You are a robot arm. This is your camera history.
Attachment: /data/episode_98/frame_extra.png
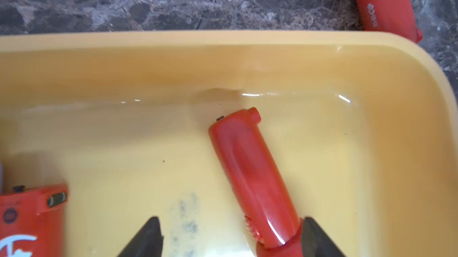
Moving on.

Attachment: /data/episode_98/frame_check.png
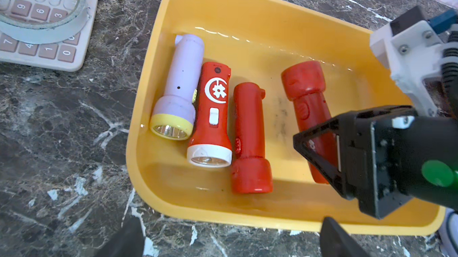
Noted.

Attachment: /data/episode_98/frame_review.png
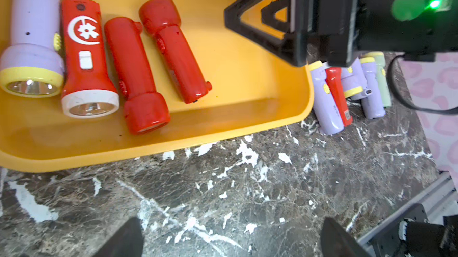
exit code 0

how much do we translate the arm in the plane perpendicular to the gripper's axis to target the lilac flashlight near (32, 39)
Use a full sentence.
Before approaching the lilac flashlight near (32, 39), the arm must first move 0.176 metres left and 0.043 metres up.
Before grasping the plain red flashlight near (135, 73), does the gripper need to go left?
yes
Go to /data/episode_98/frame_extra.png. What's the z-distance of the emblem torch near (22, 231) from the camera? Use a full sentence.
The distance from the camera to the emblem torch near (22, 231) is 0.136 metres.
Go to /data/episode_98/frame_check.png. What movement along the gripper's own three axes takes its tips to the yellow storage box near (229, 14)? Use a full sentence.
To land the fingertips on the yellow storage box near (229, 14), translate the gripper 0.002 metres left, 0.045 metres up and 0.263 metres forward.
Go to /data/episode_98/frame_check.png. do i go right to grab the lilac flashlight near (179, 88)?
no
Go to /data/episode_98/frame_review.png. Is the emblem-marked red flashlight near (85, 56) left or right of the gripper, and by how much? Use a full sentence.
With respect to the gripper tips, the lateral displacement of the emblem-marked red flashlight near (85, 56) is 0.140 metres left.
